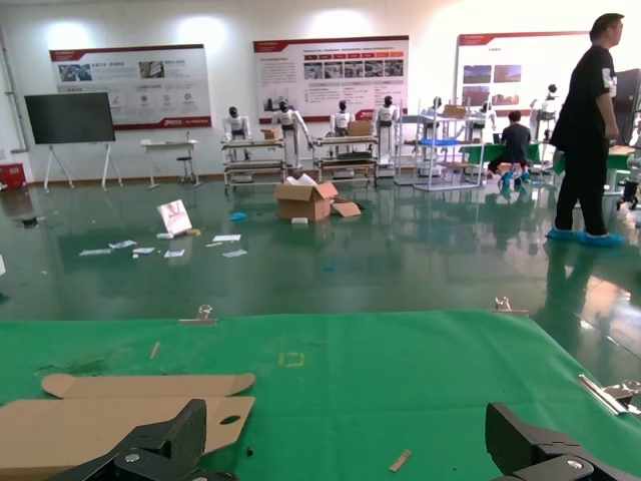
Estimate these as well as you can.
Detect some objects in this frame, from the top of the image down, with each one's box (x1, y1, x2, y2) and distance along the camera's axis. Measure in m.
- wall poster board: [454, 32, 591, 115], 7.117 m
- wall poster board: [253, 36, 409, 122], 7.176 m
- wall poster board: [50, 45, 211, 130], 6.939 m
- white humanoid robot: [530, 84, 559, 141], 7.078 m
- black display screen: [25, 93, 115, 144], 6.935 m
- white humanoid robot: [373, 96, 399, 163], 7.193 m
- white humanoid robot: [330, 100, 355, 156], 7.018 m
- white humanoid robot: [271, 101, 311, 167], 7.076 m
- white humanoid robot: [223, 106, 251, 161], 7.129 m
- white metal rack: [413, 106, 485, 191], 6.481 m
- red crate: [0, 163, 26, 190], 6.879 m
- small cardboard scrap: [157, 199, 192, 235], 4.070 m
- metal binder clip: [179, 305, 217, 326], 0.794 m
- small cardboard scrap: [41, 374, 255, 399], 0.573 m
- open cardboard box: [0, 375, 254, 481], 0.438 m
- metal binder clip: [579, 375, 641, 415], 0.515 m

